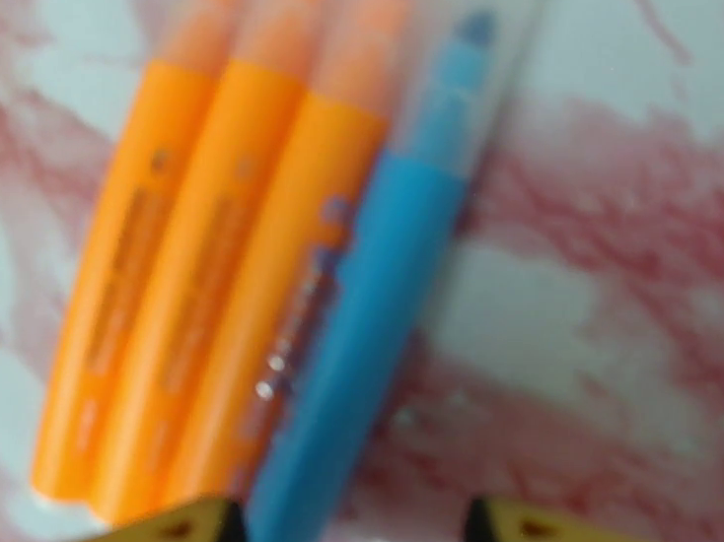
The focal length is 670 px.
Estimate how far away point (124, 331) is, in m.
0.112
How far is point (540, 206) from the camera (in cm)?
10.6
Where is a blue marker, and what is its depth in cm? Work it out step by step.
Position in the image: (416, 192)
Opposite edges: (335, 304), (410, 334)
Apparent span = sqrt((410 - 335)^2 + (334 - 304)^2) = 81 px
Physical span ≈ 1.3 cm
Distance from the camera = focal length * physical span / apparent span = 670 * 1.3 / 81 = 10.8 cm
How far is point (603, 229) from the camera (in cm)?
10.3
